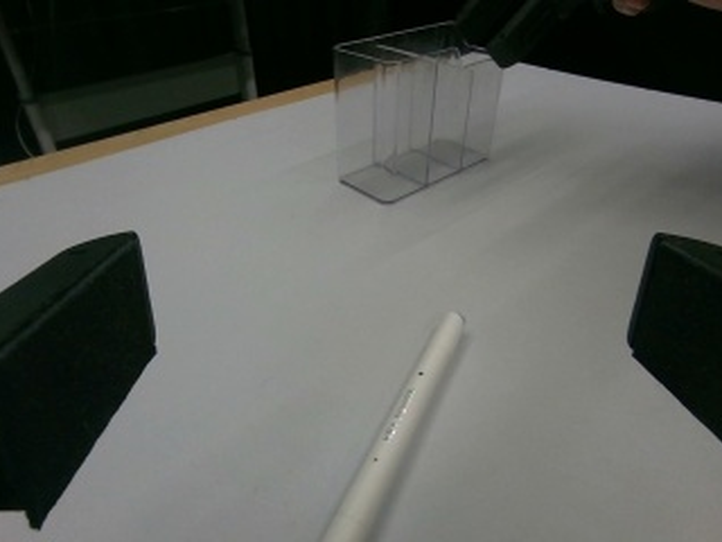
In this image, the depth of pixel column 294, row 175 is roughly 41.9 centimetres.
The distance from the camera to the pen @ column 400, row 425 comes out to 19.4 centimetres.
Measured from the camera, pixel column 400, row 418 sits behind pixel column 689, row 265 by 12.0 centimetres.
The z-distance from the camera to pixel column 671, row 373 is 8.2 centimetres.
